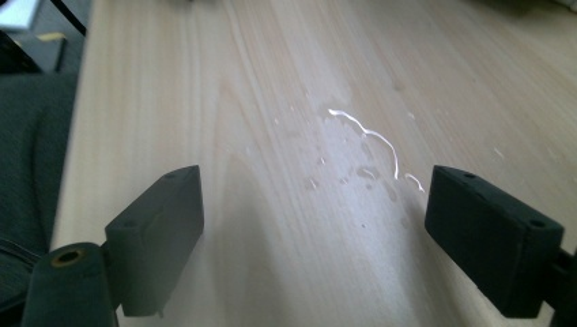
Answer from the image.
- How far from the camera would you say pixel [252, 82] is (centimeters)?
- ~14.5 cm
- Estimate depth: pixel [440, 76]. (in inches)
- ~5.5 in
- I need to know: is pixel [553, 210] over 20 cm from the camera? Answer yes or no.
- No
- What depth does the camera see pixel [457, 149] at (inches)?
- ~4.7 in
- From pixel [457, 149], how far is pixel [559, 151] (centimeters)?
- ~3.9 cm
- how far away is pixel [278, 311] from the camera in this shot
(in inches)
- ~3.7 in
